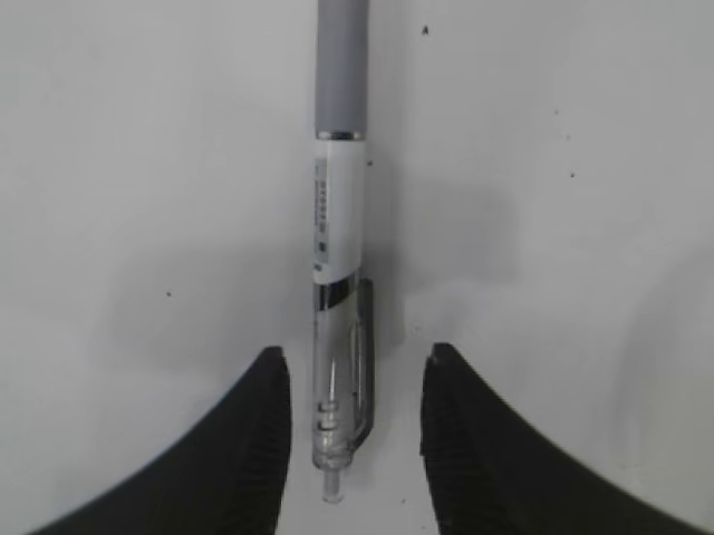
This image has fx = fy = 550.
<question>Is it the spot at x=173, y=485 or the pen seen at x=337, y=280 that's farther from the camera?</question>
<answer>The pen seen at x=337, y=280.</answer>
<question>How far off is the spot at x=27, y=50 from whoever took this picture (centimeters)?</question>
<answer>Approx. 12.6 centimeters.</answer>
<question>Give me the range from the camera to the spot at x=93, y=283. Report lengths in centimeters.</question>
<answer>Approx. 13.8 centimeters.</answer>
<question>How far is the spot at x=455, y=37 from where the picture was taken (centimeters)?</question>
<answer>Approx. 12.8 centimeters.</answer>
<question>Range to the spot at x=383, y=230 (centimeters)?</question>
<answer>Approx. 13.7 centimeters.</answer>
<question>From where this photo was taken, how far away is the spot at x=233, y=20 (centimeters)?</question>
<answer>Approx. 12.6 centimeters.</answer>
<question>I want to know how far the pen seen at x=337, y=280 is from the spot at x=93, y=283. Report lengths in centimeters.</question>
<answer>Approx. 6.2 centimeters.</answer>
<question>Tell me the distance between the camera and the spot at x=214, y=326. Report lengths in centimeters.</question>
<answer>Approx. 14.1 centimeters.</answer>
